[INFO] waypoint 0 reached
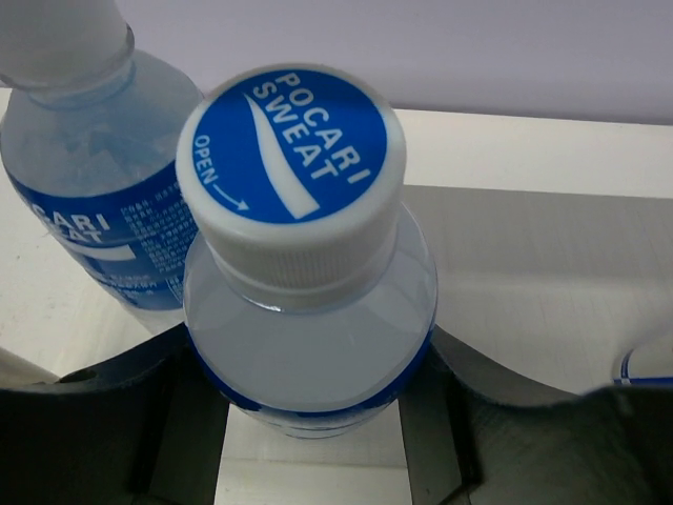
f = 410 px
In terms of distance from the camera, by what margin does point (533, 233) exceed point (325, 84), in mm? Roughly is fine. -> 229
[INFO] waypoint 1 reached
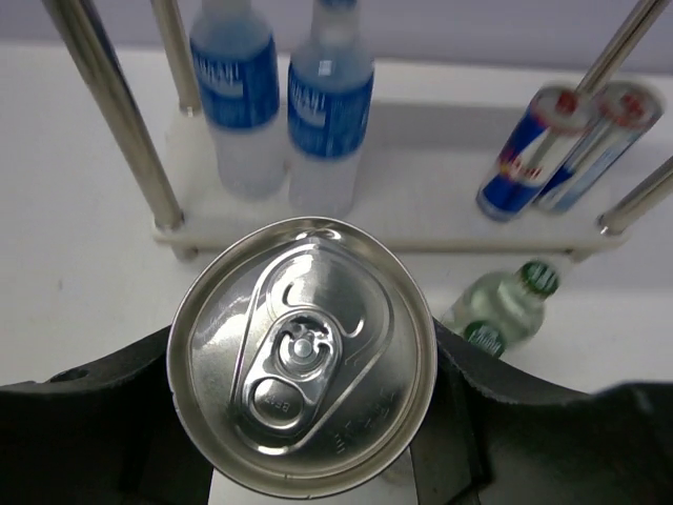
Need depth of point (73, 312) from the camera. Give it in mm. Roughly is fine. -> 417
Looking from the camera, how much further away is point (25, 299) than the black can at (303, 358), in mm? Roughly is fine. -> 332
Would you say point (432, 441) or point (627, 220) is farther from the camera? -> point (627, 220)
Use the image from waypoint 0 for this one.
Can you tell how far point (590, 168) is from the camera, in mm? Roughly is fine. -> 401
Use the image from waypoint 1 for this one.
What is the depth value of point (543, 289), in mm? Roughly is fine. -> 282
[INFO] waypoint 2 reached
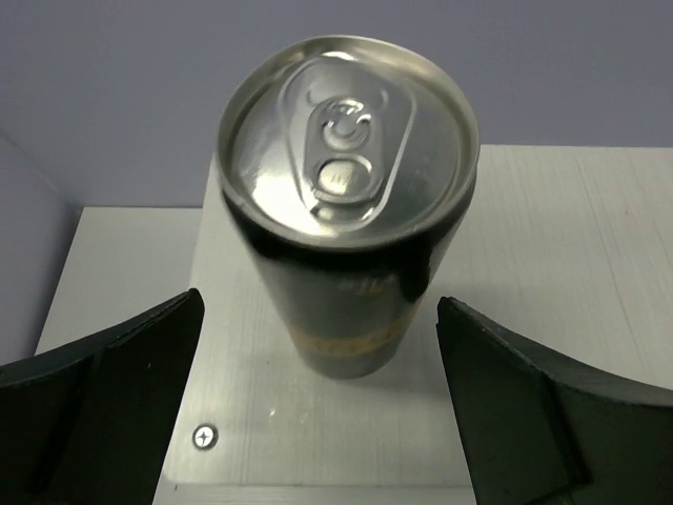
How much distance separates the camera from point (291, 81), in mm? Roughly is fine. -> 89
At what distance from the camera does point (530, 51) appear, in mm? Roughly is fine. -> 401
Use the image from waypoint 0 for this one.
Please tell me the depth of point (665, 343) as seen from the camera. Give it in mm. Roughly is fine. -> 212
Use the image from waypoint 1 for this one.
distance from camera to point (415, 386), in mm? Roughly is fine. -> 90
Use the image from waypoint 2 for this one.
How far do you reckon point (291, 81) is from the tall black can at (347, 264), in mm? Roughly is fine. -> 43
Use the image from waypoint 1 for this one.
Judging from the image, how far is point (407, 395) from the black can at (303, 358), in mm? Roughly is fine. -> 24
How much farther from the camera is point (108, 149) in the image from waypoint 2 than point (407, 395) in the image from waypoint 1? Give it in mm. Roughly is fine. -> 454
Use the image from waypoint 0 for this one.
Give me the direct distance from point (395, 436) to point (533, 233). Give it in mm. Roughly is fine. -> 178
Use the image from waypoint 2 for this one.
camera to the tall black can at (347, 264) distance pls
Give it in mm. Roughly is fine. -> 78
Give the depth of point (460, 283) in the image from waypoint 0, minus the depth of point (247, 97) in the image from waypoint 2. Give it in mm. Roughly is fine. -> 189
